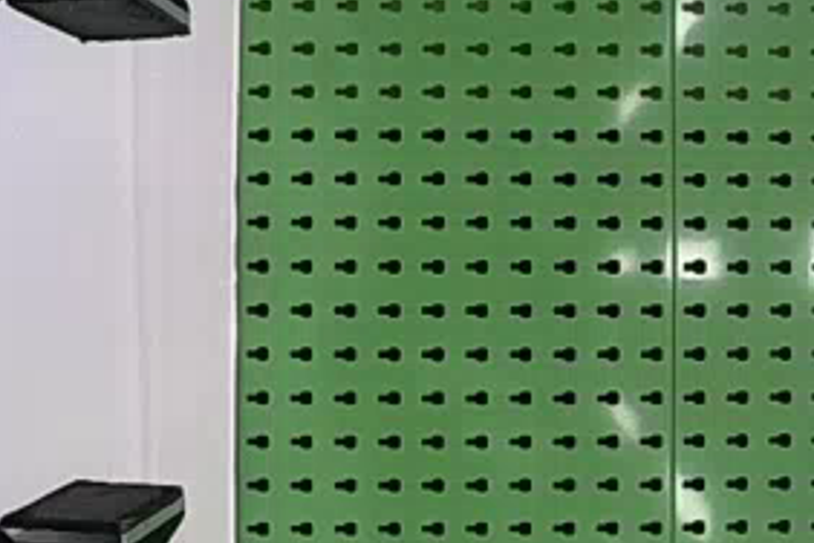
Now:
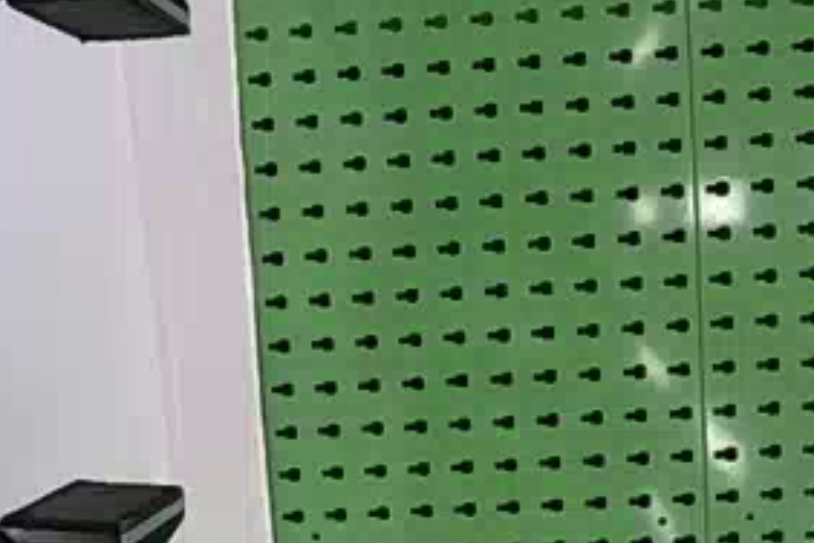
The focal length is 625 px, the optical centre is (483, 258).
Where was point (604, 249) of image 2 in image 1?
[583, 277]
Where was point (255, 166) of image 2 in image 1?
[248, 174]
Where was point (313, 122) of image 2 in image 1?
[309, 139]
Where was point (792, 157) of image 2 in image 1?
[766, 197]
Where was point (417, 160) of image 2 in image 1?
[407, 177]
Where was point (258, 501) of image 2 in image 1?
[225, 511]
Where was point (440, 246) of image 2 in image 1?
[425, 263]
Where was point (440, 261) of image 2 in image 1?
[424, 276]
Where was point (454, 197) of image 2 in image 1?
[442, 217]
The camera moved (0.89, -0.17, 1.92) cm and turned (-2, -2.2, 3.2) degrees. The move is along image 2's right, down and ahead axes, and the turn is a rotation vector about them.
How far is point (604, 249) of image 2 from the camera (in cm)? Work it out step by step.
In image 1: (583, 277)
Lens distortion: small
Without the rotation = (583, 277) rotated by (2, 2.2, -3.2) degrees = (608, 249)
Shift in x = 608 - 604 = 4 px, too small to triangulate
Depth by eye: about 69.4 cm
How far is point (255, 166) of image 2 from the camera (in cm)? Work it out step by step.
In image 1: (248, 174)
Lens distortion: small
Without the rotation = (248, 174) rotated by (2, 2.2, -3.2) degrees = (269, 165)
Shift in x = 269 - 255 = 14 px
Pixels from centre = 269 - 483 = -214 px
Depth = (focal length * move right - pixels from centre * move ahead) / shift = (625 * 0.89 - (-214) * 1.92) / 14 = (556.25 - (-410.88)) / 14 = 967.13 / 14 = 69.1 cm
